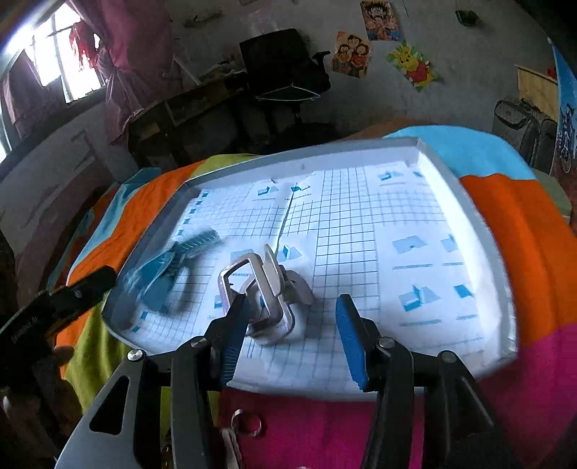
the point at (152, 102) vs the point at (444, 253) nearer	the point at (444, 253)
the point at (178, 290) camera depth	8 inches
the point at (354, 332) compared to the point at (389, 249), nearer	the point at (354, 332)
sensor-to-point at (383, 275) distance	6 inches
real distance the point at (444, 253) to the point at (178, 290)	9 inches
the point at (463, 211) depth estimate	6 inches
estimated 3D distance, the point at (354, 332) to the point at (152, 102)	56 inches
